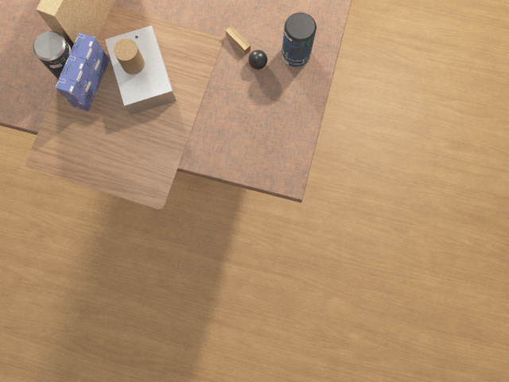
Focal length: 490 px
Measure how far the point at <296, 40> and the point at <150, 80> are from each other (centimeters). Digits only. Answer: 31.9
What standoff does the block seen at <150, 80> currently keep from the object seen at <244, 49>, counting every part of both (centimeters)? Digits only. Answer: 15.4
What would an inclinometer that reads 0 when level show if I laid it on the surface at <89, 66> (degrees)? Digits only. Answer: 90
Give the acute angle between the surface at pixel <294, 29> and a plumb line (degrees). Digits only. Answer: 90
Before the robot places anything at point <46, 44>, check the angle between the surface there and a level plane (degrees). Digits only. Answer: 0
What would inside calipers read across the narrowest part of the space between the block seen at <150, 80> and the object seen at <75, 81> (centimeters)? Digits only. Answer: 1.0
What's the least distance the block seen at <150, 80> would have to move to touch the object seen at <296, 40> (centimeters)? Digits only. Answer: 25.8
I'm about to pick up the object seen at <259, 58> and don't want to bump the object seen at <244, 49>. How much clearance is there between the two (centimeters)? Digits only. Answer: 1.4
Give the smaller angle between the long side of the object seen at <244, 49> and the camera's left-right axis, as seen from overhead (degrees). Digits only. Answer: 48
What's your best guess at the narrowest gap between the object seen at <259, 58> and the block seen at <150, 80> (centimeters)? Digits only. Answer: 18.0
